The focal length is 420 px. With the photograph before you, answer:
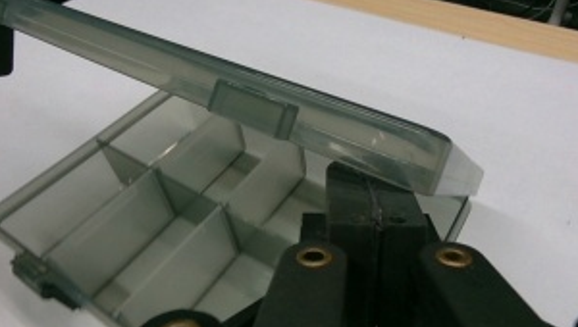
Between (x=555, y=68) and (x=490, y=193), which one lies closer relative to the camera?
(x=490, y=193)

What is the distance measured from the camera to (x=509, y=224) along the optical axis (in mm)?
220

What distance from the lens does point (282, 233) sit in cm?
23.3

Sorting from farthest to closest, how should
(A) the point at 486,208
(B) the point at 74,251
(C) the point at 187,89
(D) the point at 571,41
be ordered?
(D) the point at 571,41 → (A) the point at 486,208 → (B) the point at 74,251 → (C) the point at 187,89

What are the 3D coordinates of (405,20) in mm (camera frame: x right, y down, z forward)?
(118, -145, 415)

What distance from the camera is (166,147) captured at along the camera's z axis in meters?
0.284

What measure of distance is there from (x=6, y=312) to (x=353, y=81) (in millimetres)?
259

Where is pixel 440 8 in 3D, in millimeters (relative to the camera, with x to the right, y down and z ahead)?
(160, -164, 429)

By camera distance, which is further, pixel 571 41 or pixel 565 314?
pixel 571 41

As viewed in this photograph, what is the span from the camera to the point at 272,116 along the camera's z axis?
11.4 centimetres

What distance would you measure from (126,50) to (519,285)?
19.8cm

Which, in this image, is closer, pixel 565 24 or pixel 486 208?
pixel 486 208

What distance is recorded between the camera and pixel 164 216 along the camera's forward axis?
242mm

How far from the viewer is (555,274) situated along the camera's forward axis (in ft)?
0.644

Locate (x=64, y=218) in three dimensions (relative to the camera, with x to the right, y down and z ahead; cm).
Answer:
(-12.5, 3.1, 24.6)

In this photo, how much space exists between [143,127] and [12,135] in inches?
5.03

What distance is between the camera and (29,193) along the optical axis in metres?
0.227

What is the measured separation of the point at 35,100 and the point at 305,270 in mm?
359

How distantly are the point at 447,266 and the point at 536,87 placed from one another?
0.944ft

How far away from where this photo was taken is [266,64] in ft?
1.165

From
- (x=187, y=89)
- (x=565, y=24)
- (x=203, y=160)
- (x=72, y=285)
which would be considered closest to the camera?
(x=187, y=89)

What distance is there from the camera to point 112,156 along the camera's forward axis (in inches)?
9.68
